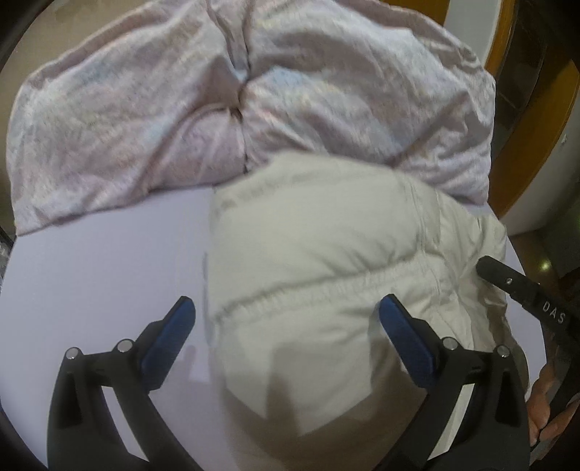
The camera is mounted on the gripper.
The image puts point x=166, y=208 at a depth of twenty-seven centimetres.
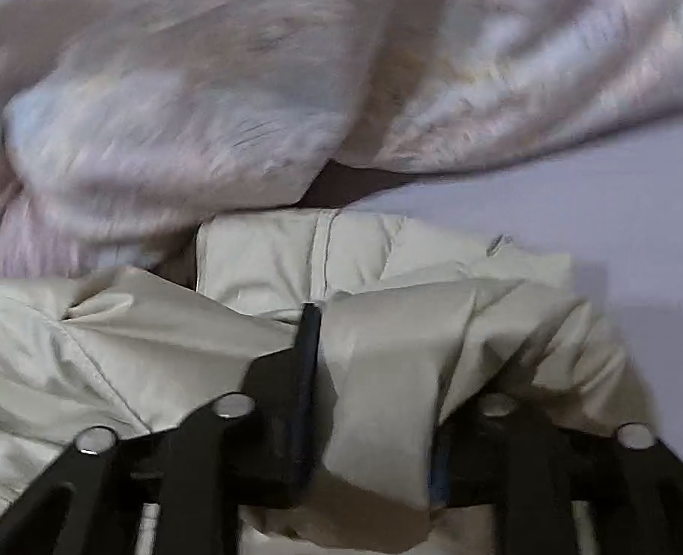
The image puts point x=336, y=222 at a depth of twenty-eight centimetres.
